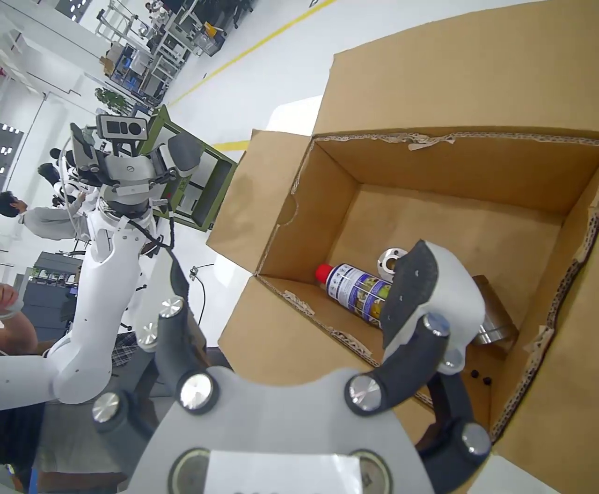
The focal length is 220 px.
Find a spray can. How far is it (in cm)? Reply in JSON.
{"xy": [358, 290], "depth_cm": 32.1}
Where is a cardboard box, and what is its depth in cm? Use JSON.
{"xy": [458, 133], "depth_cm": 20.1}
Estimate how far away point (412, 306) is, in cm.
8.0
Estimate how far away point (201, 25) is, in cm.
291.5
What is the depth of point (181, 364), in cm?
6.3
